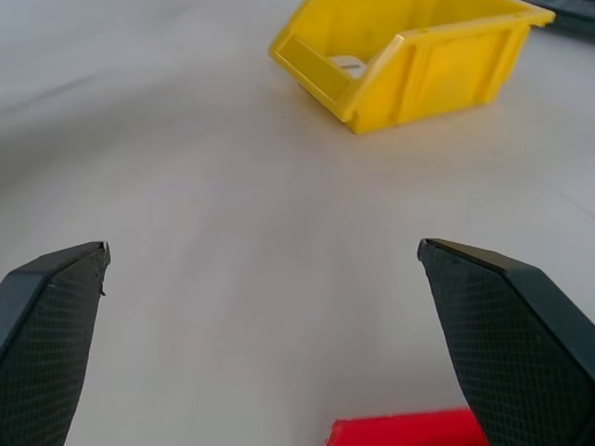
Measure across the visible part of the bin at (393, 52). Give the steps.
Actual span: about 19.2 cm
Edges: (283, 66), (525, 37)
Apparent span = sqrt((525 - 283)^2 + (66 - 37)^2) = 244 px
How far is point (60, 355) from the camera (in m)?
0.074
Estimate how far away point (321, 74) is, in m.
0.358
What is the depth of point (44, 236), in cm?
28.1
